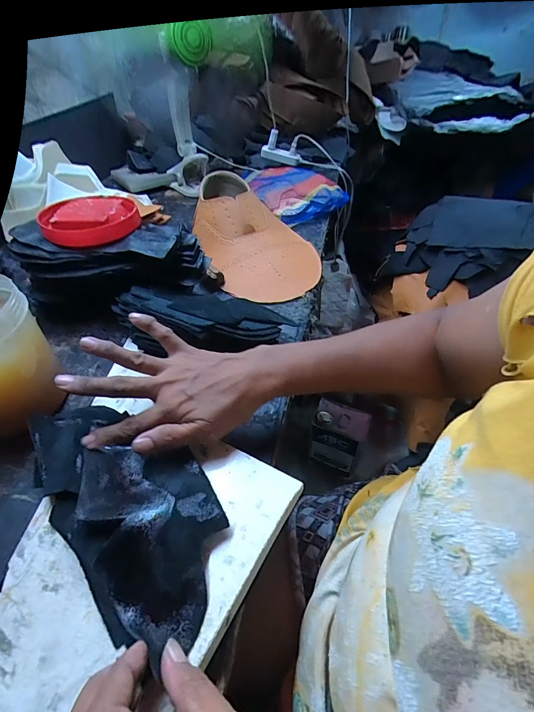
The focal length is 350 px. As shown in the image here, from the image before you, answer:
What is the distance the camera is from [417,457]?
1130mm

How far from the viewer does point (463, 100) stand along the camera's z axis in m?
1.062

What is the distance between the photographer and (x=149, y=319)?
33.3 cm

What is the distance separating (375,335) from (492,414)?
0.629 feet

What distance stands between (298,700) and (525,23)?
6.576 ft

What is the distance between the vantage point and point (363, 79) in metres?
1.029

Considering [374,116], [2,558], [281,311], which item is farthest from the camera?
[374,116]

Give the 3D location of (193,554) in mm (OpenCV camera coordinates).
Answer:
(-51, 138, 242)

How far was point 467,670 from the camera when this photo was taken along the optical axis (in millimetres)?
128

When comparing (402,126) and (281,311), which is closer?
(281,311)

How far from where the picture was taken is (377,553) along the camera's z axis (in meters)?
0.226

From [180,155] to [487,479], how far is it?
878 millimetres

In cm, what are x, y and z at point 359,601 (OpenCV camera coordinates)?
(5.7, 15.0, 21.3)

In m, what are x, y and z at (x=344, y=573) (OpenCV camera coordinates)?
(0.063, 0.176, 0.282)

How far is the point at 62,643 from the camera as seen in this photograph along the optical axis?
22.1 cm

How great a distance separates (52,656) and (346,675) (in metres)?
0.180

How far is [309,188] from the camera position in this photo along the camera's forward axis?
2.348ft

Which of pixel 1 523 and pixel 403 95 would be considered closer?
pixel 1 523

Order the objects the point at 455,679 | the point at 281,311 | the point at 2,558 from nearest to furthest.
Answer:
the point at 455,679, the point at 2,558, the point at 281,311

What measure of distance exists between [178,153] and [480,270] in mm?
750

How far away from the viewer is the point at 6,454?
34.6cm

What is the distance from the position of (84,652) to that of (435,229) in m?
1.007

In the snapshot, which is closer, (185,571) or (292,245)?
(185,571)
